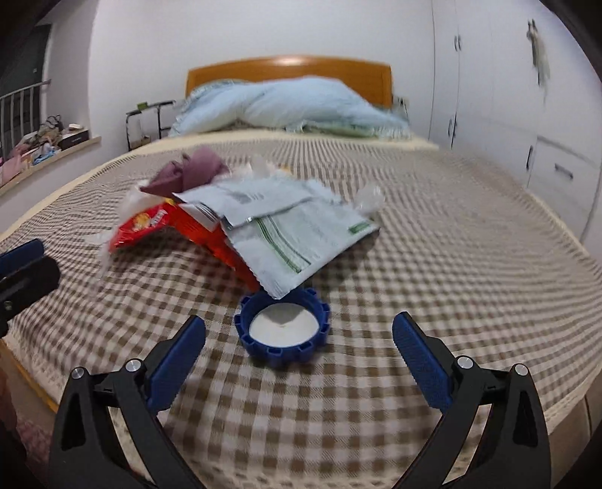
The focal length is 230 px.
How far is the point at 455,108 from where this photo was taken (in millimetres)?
1239

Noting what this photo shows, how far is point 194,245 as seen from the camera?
0.207m

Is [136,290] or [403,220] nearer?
[136,290]

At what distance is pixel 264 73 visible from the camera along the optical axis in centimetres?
149.1

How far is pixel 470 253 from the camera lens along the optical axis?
210 millimetres

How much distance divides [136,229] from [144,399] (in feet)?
0.617

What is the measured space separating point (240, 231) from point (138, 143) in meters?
2.160

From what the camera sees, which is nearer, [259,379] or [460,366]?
[460,366]

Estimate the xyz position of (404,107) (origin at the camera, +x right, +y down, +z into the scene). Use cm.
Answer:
(89.8, -121.8, 156.9)

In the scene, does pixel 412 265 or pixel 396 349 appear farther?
pixel 412 265

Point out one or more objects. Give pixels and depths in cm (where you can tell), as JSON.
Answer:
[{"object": "blue toothed lid", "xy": [282, 325], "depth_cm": 13.4}, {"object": "cluttered window ledge", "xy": [41, 145]}]

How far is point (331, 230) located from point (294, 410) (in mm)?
133

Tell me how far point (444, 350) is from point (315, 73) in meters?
2.037

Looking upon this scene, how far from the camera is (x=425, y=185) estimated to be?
1.280ft

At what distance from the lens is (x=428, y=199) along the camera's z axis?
0.331m

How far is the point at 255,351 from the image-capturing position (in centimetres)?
11.6

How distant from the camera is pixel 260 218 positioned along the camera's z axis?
0.157 meters

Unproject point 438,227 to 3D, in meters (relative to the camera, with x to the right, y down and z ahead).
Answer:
(0.177, -0.028, 0.257)
